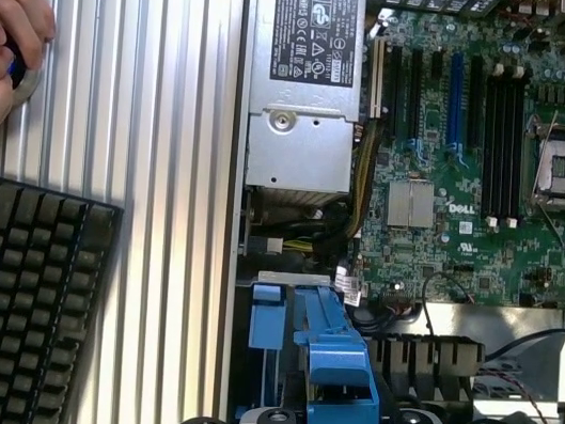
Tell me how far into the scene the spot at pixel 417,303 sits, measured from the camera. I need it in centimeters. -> 39.9 cm.
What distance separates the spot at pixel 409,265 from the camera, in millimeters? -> 395 mm.
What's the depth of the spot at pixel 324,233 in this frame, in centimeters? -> 33.4 cm.
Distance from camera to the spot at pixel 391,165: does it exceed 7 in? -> Yes.
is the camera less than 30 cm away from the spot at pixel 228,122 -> No.
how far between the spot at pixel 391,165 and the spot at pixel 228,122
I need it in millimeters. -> 163 mm.
